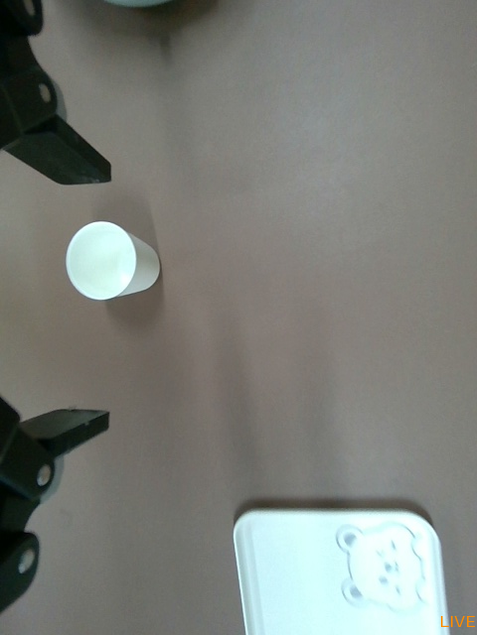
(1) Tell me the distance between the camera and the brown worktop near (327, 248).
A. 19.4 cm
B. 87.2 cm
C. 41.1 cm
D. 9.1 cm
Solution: C. 41.1 cm
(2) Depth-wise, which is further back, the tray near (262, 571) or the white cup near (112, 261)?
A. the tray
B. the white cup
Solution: A. the tray
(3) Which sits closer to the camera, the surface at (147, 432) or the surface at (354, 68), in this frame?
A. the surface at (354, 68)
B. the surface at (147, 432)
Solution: A. the surface at (354, 68)
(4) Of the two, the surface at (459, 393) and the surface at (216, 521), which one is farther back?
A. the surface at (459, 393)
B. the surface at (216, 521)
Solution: B. the surface at (216, 521)
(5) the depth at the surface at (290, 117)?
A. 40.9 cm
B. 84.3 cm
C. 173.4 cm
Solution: A. 40.9 cm
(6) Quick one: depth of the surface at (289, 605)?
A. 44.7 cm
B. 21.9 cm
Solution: A. 44.7 cm
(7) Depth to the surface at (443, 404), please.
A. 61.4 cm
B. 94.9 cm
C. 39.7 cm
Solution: C. 39.7 cm
